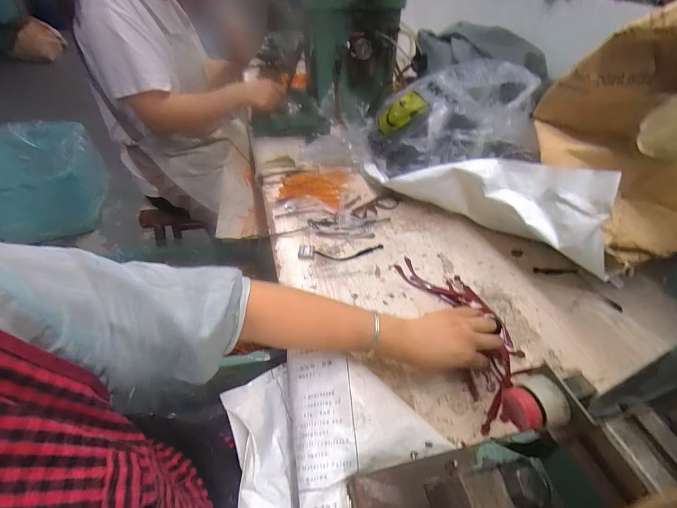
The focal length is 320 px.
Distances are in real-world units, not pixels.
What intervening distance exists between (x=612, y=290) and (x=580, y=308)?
0.201ft

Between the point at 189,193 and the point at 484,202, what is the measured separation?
840 millimetres

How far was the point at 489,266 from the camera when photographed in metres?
0.591

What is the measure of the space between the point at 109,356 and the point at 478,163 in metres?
0.559

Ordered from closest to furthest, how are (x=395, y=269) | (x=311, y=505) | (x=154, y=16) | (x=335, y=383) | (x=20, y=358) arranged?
(x=20, y=358), (x=311, y=505), (x=335, y=383), (x=395, y=269), (x=154, y=16)

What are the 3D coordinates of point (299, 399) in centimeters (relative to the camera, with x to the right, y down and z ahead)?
(-4.8, 18.4, 39.8)

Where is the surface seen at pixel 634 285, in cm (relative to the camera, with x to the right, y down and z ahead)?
(52.1, 5.6, 55.7)

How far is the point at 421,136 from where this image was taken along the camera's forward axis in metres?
0.641

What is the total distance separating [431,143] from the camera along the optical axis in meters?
0.647

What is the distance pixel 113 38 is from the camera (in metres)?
0.695

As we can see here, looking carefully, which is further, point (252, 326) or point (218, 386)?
point (218, 386)

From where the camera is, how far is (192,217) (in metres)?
1.036

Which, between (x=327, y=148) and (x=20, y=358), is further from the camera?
(x=327, y=148)

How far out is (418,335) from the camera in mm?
396

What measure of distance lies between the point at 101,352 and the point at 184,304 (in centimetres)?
6.7

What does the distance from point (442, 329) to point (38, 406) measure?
370mm

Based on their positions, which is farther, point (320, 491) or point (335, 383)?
point (335, 383)

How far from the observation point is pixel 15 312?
0.604ft

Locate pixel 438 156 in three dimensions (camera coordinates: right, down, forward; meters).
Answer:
(0.200, -0.194, 0.630)

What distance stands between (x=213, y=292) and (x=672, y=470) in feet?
1.032

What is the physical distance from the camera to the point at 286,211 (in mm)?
679

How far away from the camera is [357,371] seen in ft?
1.343

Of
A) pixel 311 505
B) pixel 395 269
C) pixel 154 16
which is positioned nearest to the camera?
pixel 311 505
